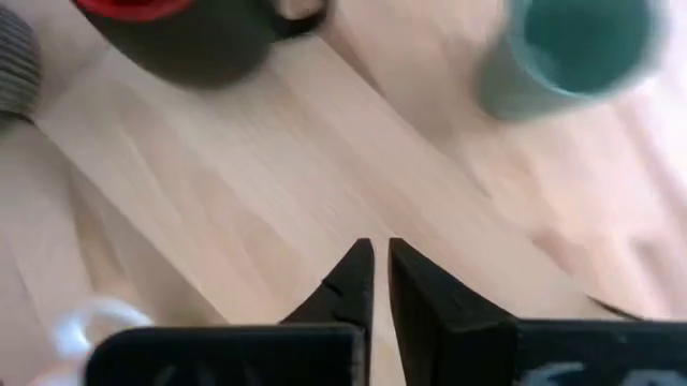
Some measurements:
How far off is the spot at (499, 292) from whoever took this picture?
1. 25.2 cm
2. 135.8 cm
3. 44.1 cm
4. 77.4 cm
1
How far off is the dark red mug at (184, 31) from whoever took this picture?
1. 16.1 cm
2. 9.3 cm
1
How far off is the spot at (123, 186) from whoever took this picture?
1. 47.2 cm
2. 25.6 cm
2
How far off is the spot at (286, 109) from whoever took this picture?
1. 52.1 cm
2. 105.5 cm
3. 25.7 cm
3
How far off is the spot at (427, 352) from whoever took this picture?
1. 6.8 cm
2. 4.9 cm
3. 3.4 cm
1
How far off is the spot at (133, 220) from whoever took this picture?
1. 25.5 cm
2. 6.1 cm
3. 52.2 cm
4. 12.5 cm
1
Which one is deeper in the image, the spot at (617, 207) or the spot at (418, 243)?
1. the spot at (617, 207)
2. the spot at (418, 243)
1
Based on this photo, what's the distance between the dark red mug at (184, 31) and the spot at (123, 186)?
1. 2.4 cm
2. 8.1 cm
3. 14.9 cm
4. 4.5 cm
3
